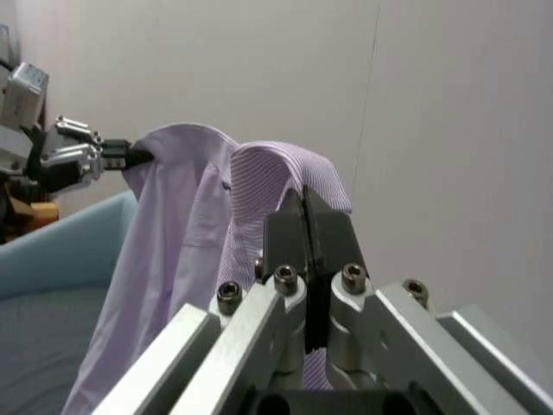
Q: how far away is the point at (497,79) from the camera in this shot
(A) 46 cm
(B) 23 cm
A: A
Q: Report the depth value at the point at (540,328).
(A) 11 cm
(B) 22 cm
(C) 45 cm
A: C
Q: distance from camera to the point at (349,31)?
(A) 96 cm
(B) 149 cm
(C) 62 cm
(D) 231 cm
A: C
